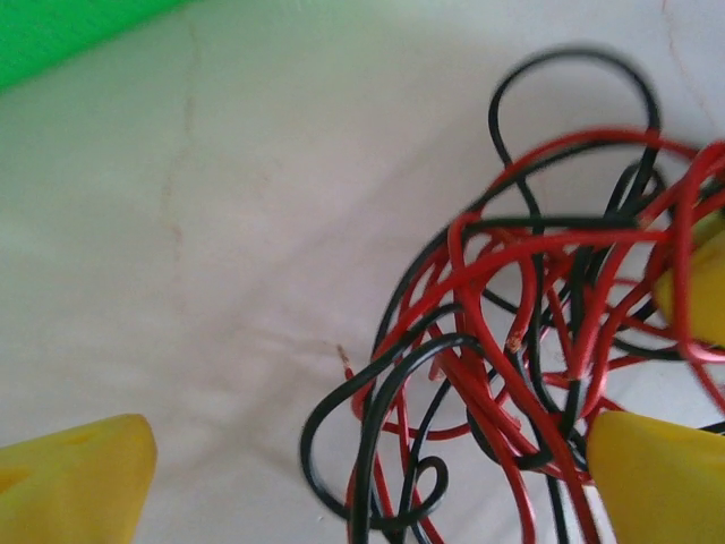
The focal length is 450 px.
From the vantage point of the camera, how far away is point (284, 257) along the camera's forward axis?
7.15 inches

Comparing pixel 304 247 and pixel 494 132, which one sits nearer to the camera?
pixel 304 247

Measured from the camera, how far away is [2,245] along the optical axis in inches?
6.79

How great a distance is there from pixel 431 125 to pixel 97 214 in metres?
0.150

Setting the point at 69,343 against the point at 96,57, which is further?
the point at 96,57

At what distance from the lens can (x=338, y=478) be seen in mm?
158

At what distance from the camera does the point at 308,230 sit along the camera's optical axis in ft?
0.611

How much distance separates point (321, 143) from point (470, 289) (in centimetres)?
11.2

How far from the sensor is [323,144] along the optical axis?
7.86 inches

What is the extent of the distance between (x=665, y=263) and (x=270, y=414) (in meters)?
0.133

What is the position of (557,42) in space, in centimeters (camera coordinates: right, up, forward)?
(10.2, 12.0, 23.2)

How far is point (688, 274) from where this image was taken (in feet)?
0.335

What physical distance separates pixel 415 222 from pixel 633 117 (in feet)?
0.427

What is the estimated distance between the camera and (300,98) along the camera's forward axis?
206 millimetres

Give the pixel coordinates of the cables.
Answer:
[510,340]

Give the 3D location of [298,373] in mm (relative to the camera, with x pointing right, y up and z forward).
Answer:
(-24, -38, 168)

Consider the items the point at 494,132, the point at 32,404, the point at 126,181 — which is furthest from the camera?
the point at 494,132

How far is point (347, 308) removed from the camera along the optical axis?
0.582ft
